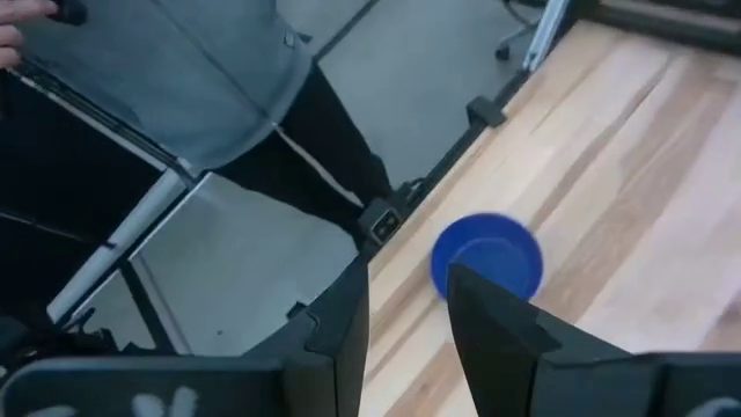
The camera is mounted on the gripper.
distance from fingertips to the blue mini bowl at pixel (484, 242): 378mm.
